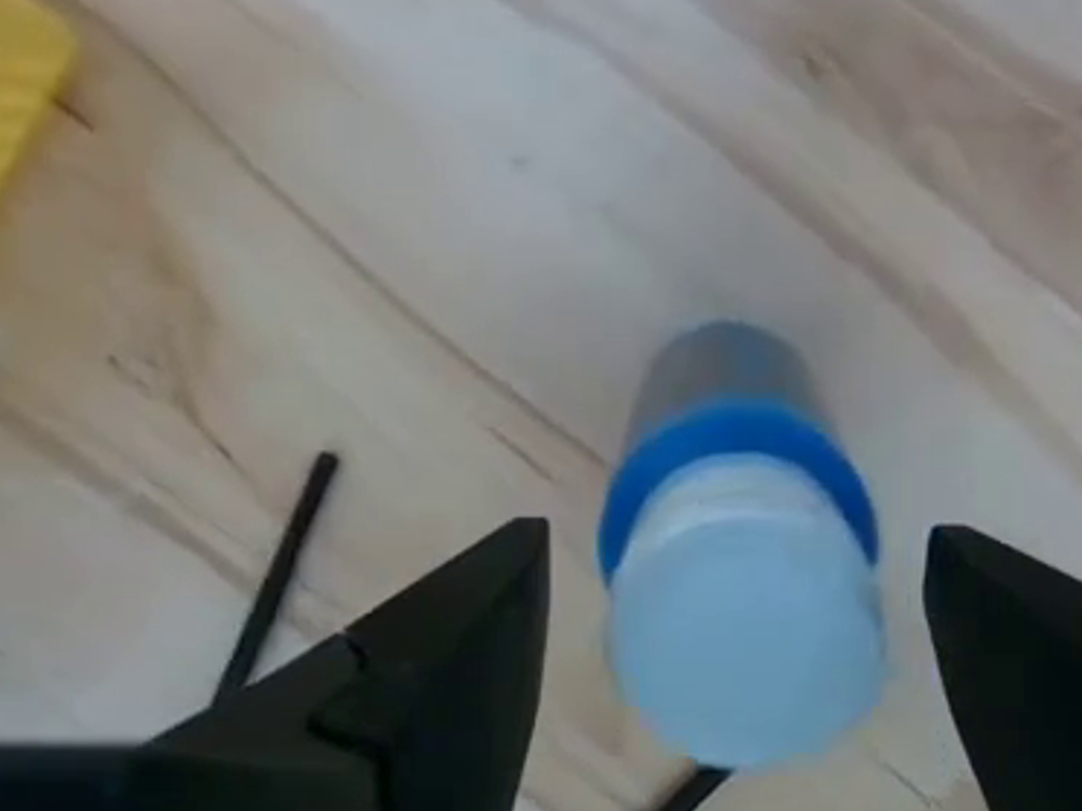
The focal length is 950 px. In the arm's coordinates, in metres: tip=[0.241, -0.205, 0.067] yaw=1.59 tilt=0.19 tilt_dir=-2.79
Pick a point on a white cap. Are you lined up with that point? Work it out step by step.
White cap: pixel (746, 585)
Going straight down, the gripper lands at: (742, 558)
Offset right in the image ≈ 0.000 m
Offset up in the image ≈ 0.006 m (measured parallel to the ground, though from here the point appears below the landing spot)
Image right, in the arm's axes = (cos(yaw), sin(yaw)) = (cos(1.59), sin(1.59)) = (-0.019, 1.000)
Image up, in the arm's axes = (-sin(yaw), cos(yaw)) = (-1.000, -0.019)
Move = offset right * image right + offset up * image up = 0.000 * (-0.019, 1.000) + 0.006 * (-1.000, -0.019) = (-0.006, 0.000) m
Goal = tip + move = (0.241, -0.205) + (-0.006, 0.000) = (0.235, -0.205) m
Distance to move = sqrt((-0.006)^2 + 0.000^2) = 0.006 m
Lined up (within 0.02 m)? 0.006 < 0.02, so yes
